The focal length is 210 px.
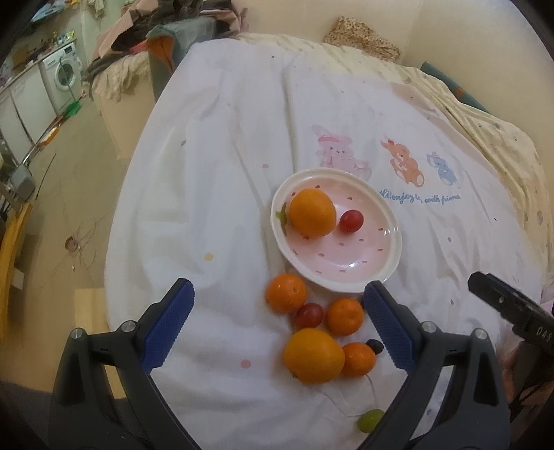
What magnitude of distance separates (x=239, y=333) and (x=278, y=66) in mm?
697

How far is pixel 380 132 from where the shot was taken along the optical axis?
18.14 inches

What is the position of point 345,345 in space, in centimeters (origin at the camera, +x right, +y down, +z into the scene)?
(7.4, 13.6, 19.9)

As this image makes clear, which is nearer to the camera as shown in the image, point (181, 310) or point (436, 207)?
point (181, 310)

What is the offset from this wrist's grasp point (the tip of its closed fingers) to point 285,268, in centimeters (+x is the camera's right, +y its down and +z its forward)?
(0.9, 2.1, 12.2)

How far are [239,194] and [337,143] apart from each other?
9.66 inches

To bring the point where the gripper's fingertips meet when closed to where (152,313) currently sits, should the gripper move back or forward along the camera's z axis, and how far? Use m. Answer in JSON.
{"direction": "back", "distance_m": 0.057}

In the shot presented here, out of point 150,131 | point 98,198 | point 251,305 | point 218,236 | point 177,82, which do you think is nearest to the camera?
point 251,305

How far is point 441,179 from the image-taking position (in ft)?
1.343

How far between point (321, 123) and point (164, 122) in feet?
1.060

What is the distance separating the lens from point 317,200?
25.8cm

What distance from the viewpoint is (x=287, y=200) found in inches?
11.77

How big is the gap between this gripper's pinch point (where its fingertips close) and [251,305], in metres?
0.108

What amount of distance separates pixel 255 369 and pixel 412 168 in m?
0.490

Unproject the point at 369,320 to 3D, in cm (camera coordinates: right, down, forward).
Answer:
(11.5, 12.4, 23.1)

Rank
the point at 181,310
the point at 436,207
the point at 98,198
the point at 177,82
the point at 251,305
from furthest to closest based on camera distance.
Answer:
the point at 98,198, the point at 436,207, the point at 177,82, the point at 251,305, the point at 181,310

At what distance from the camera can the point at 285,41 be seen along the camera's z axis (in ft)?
2.263

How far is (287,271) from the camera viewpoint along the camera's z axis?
0.821 feet

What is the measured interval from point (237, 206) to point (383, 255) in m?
0.217

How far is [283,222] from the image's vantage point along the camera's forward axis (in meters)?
0.279

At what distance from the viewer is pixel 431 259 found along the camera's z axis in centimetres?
29.3

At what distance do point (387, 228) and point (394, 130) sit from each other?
347 millimetres

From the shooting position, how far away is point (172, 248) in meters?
0.219

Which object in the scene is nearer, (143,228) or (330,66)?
(143,228)

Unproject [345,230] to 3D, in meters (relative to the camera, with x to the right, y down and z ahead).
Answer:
(0.096, 0.012, 0.296)

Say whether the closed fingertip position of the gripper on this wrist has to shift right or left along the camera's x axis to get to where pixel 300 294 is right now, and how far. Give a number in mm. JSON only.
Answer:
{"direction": "right", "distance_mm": 23}
